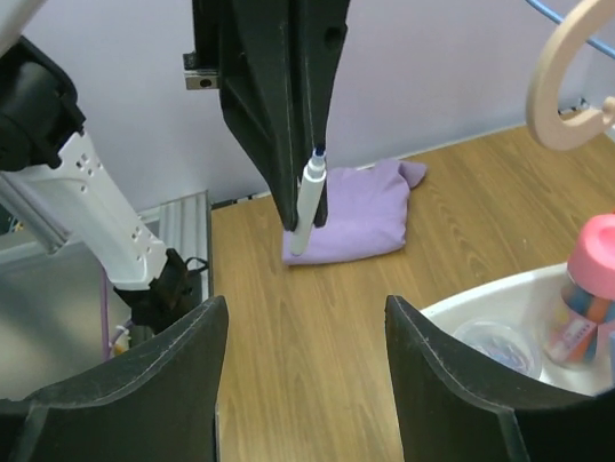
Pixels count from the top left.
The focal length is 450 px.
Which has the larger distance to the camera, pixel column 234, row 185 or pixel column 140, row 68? pixel column 234, row 185
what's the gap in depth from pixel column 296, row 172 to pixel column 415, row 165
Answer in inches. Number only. 21.9
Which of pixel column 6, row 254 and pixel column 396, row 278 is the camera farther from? pixel column 6, row 254
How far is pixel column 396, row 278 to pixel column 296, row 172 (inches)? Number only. 18.9
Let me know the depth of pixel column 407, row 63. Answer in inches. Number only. 29.6
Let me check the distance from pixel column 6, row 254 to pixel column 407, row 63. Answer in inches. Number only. 32.2
